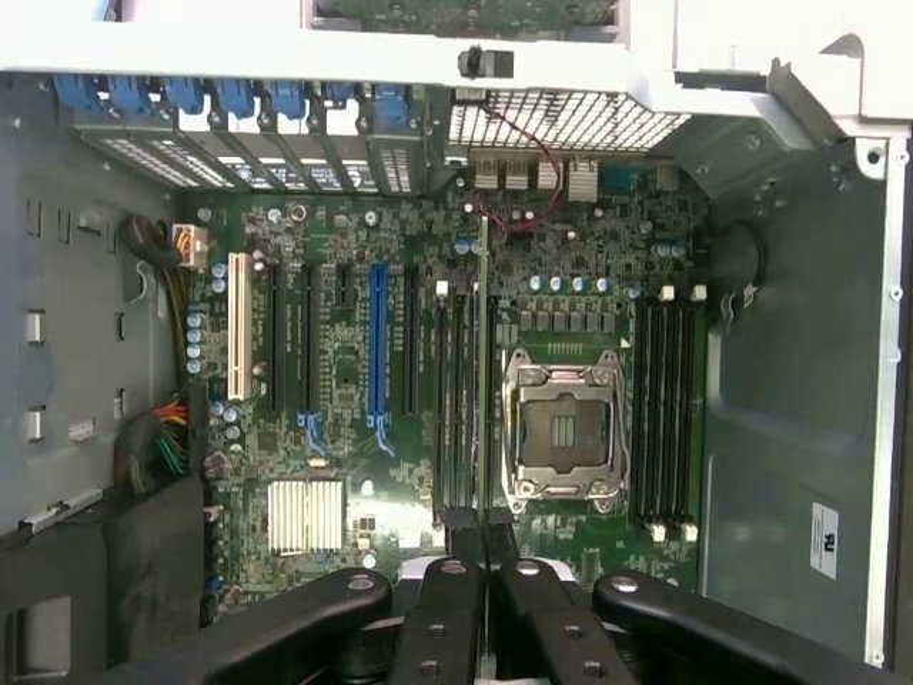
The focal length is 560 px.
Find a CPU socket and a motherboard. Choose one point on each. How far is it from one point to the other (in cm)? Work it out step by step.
CPU socket: pixel (562, 445), depth ≈ 35.0 cm
Motherboard: pixel (404, 360), depth ≈ 33.7 cm
Gap across the image ≈ 11.1 cm
Depth gap = 35.0 − 33.7 = 1.3 cm
Straight-line distance = √(gap across the image² + depth gap²) = √(11.1² + 1.3²) = 11.2 cm
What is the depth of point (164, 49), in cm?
18.7
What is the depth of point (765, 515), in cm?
29.2
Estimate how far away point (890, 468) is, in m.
0.21
